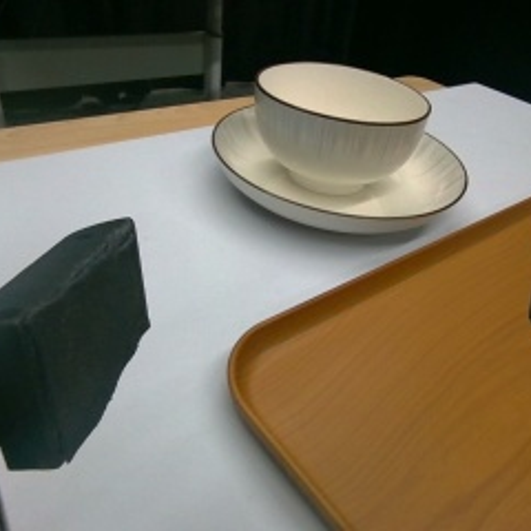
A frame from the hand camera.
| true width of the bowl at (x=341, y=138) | 0.102m |
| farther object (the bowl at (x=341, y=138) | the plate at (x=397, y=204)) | the plate |
